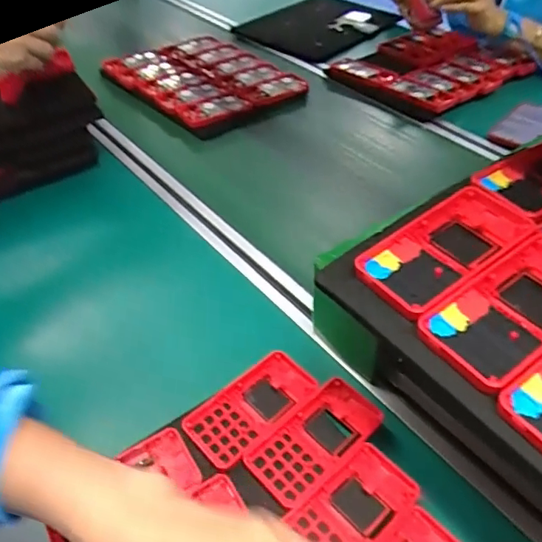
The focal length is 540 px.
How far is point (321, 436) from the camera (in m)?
0.47
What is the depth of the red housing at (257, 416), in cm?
49.3
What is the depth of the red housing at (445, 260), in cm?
37.7
